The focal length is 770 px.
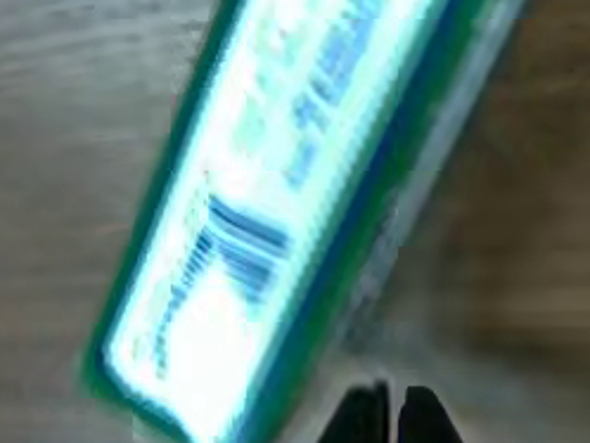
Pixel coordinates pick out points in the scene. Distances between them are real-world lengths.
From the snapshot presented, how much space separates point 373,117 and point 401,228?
3.0 cm

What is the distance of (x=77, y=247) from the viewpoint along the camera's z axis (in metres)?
0.136

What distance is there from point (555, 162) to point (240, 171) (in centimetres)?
4.0

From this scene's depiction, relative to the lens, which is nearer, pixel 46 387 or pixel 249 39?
pixel 249 39

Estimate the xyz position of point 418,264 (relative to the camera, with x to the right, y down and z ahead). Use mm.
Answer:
(18, 6, 109)

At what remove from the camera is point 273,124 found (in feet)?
0.284

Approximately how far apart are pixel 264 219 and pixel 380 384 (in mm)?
39

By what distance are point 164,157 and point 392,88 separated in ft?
0.163

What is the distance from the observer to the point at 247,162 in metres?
0.090

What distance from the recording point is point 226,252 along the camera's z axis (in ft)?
0.309

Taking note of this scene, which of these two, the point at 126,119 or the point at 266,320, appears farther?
the point at 126,119

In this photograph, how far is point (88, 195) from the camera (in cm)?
13.2

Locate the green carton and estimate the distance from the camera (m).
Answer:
(354,72), 0.081 m

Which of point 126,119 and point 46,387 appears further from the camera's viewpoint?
point 46,387

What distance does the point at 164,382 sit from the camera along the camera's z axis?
0.105 metres

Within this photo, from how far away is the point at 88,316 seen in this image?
5.47 inches

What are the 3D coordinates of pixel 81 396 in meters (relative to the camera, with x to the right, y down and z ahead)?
(-0.037, 0.030, 0.145)

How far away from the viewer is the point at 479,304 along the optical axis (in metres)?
0.106
